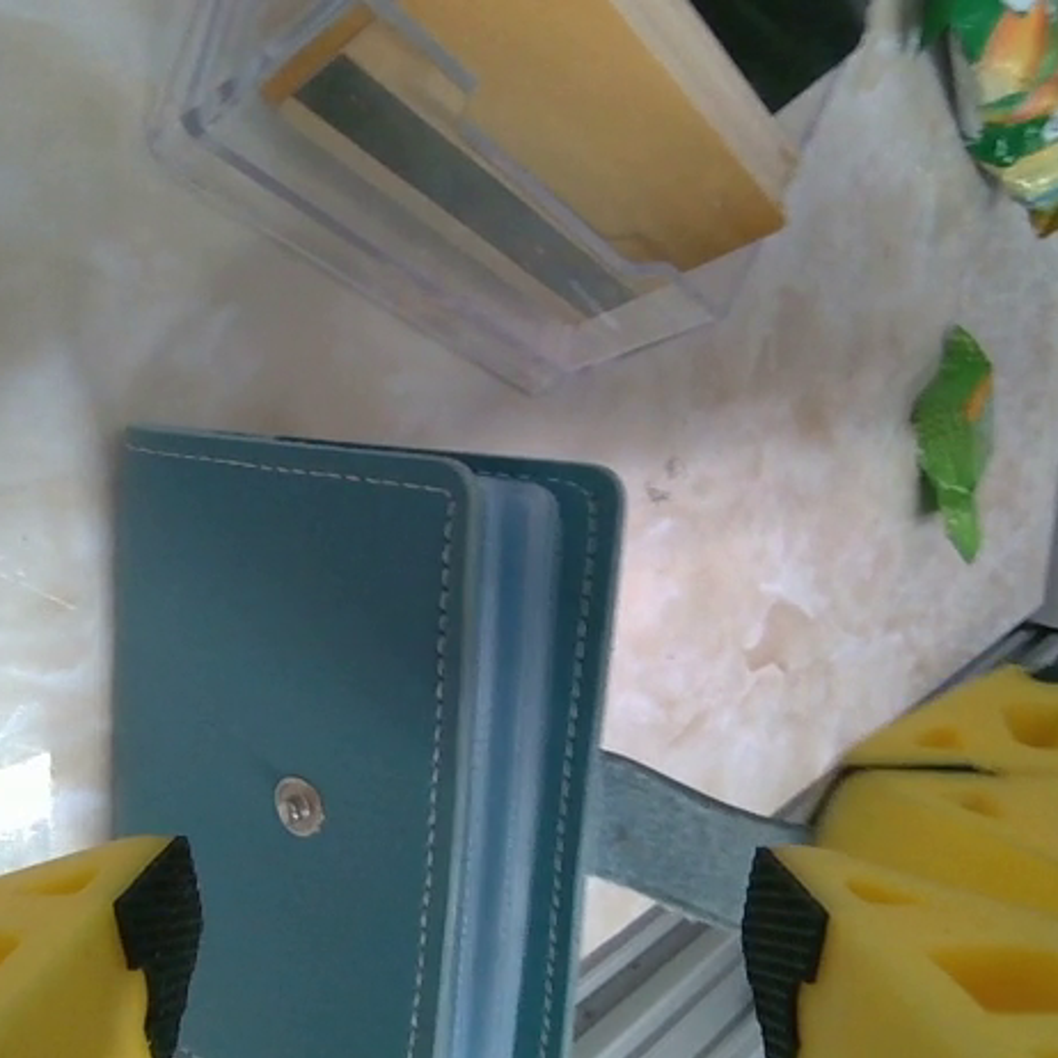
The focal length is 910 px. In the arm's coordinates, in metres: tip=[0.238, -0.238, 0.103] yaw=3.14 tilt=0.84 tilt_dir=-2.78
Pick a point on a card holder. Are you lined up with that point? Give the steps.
Card holder: at (321, 756)
Where the gripper would land, going straight down: (130, 703)
Gap right in the image ≈ 0.011 m
Gap up in the image ≈ -0.001 m
Image right, in the arm's axes = (cos(yaw), sin(yaw)) = (cos(3.14), sin(3.14)) = (-1.000, 0.002)
Image up, in the arm's axes = (-sin(yaw), cos(yaw)) = (-0.002, -1.000)
Move = gap right × image right + gap up × image up = 0.011 × (-1.000, 0.002) + (-0.001) × (-0.002, -1.000) = (-0.011, 0.001) m
Goal = tip + move = (0.238, -0.238) + (-0.011, 0.001) = (0.227, -0.237) m
Length of the move = √((-0.011)² + 0.001²) = 0.011 m
Lined up (within 0.02 m)? 0.011 < 0.02, so yes
